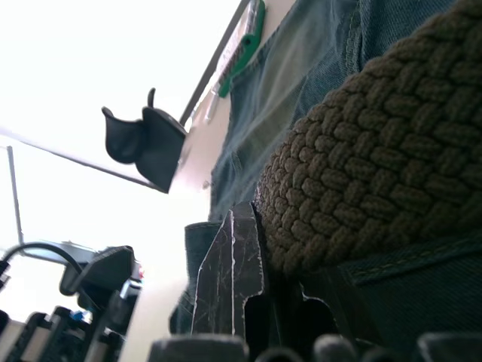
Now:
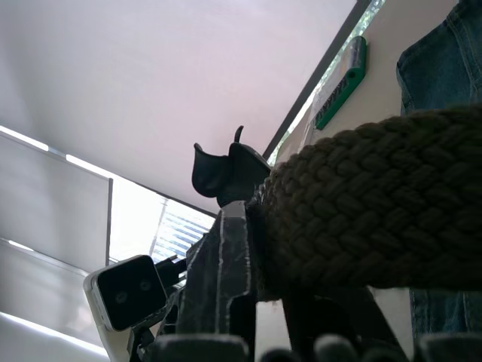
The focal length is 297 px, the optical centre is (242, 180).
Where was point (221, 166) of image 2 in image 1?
[135, 132]
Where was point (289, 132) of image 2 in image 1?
[204, 95]
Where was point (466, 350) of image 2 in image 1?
on the gripper
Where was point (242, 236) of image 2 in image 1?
on the gripper
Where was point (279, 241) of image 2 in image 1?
on the gripper
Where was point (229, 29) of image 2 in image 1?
out of view
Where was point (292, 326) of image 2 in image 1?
on the gripper
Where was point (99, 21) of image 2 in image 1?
out of view
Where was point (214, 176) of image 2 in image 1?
[128, 143]
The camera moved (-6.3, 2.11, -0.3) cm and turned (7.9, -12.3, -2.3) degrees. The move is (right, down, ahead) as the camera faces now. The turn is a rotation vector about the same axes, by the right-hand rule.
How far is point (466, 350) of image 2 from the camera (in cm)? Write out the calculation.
In image 1: it moves with the camera, so can't triangulate
Depth by eye: about 4.8 cm
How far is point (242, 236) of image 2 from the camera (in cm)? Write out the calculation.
In image 1: it moves with the camera, so can't triangulate
Depth by eye: about 6.9 cm
